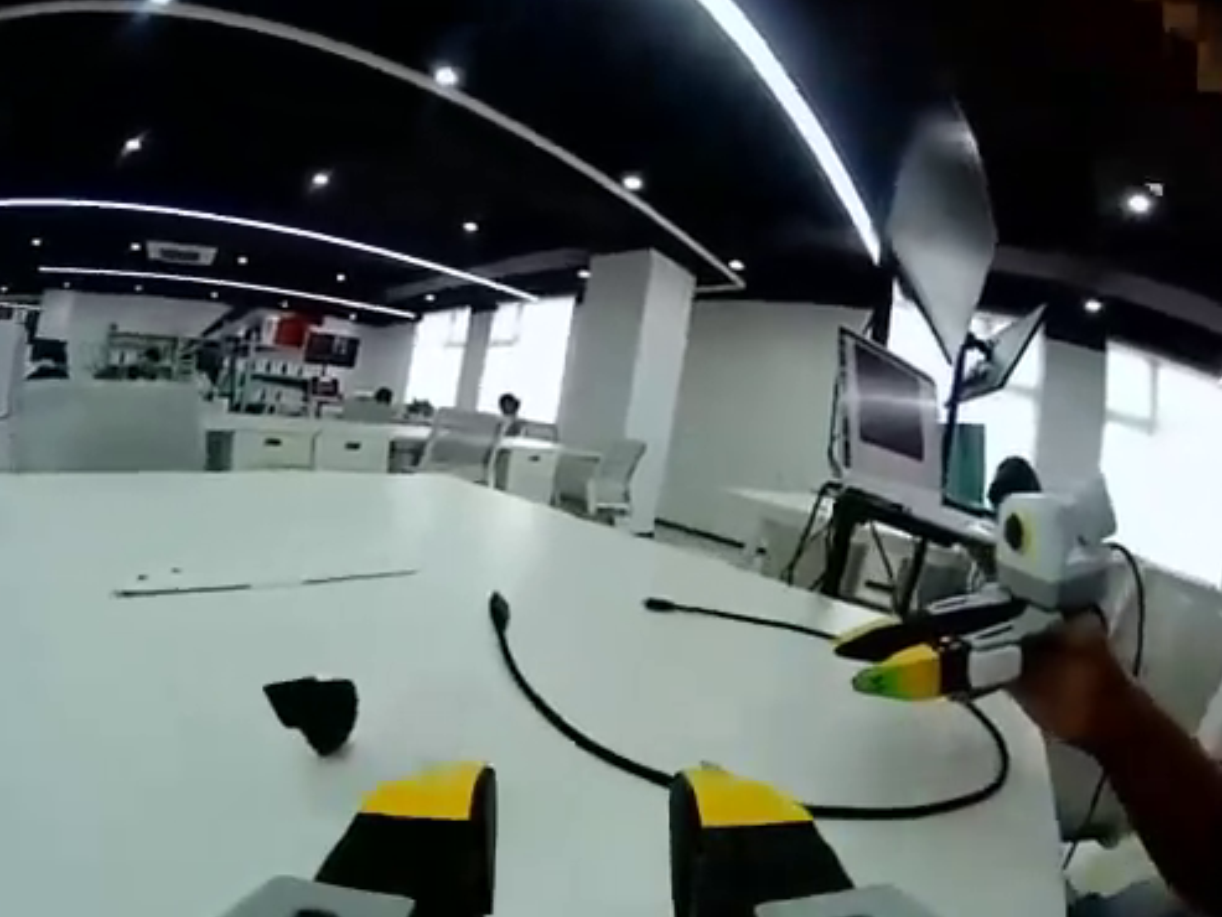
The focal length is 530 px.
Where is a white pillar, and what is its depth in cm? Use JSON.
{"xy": [630, 318], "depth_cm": 431.9}
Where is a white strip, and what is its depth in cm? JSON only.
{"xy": [345, 306], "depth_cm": 541.8}
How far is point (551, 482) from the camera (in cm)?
337.8
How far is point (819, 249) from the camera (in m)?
3.562
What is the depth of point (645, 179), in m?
3.120
